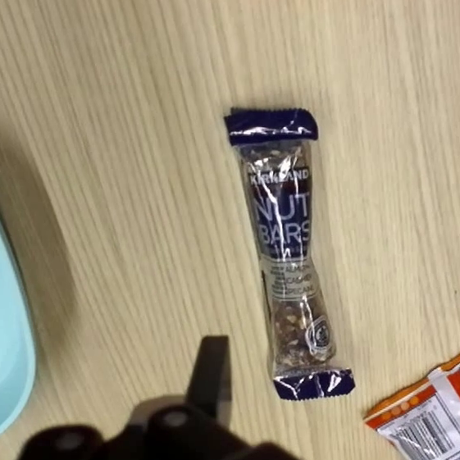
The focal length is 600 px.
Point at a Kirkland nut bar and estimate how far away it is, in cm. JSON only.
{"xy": [271, 134], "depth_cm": 29.6}
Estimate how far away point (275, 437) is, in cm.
37.5
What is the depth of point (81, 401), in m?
0.352
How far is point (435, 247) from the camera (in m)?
0.344
